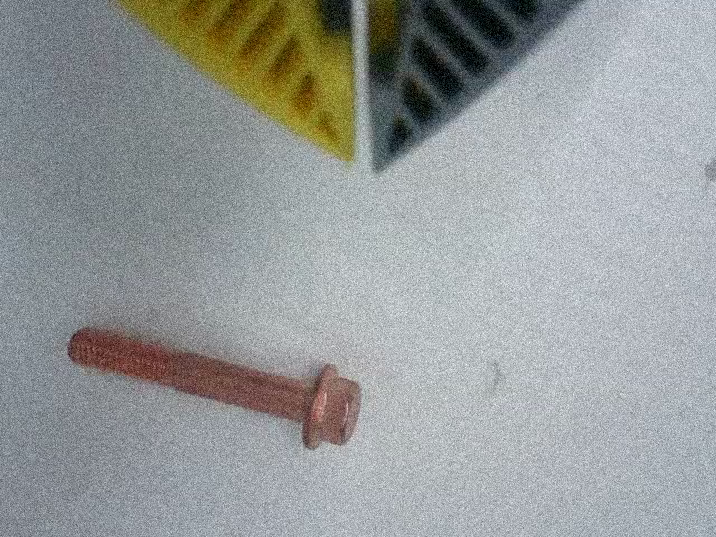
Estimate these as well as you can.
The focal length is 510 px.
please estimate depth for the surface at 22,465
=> about 8.2 inches
